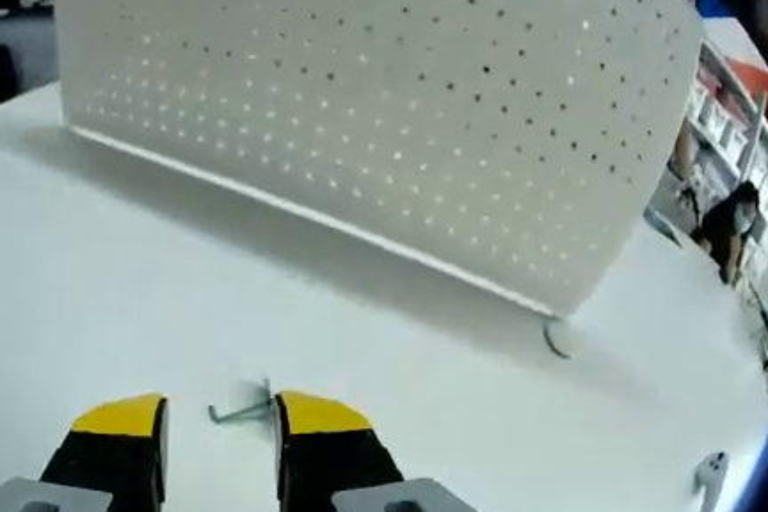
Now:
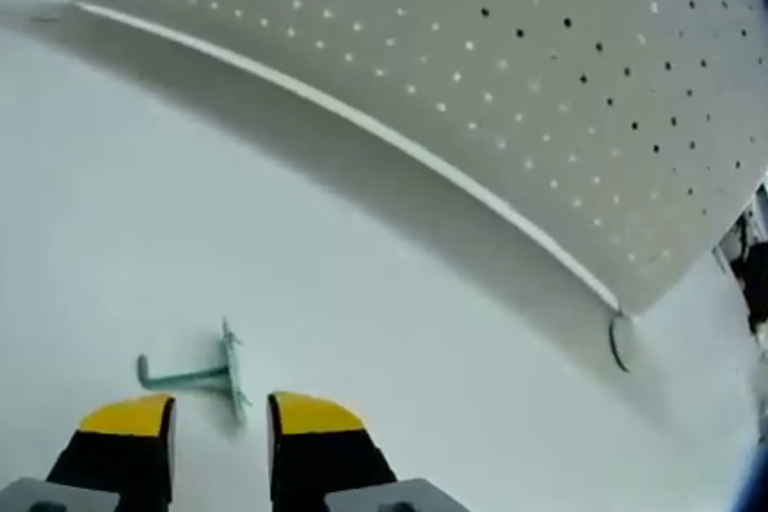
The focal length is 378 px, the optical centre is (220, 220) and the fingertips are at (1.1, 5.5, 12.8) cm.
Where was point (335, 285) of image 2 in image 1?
[321, 340]
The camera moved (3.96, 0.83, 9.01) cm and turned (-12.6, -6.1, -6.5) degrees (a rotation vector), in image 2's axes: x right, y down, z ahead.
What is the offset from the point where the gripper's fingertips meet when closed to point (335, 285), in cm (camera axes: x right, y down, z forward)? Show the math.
Match in image 1: (321, 340)
Lens distortion: too large to triangulate
Estimated depth ~ 18.6 cm
Right of the camera ~ 5.9 cm
Down from the camera ~ 3.3 cm
From the fingertips = (right, down, depth) - fingertips = (5.9, 3.3, 18.6) - (1.1, 5.5, 12.8) = (4.8, -2.2, 5.8) cm
Between the fingers? no
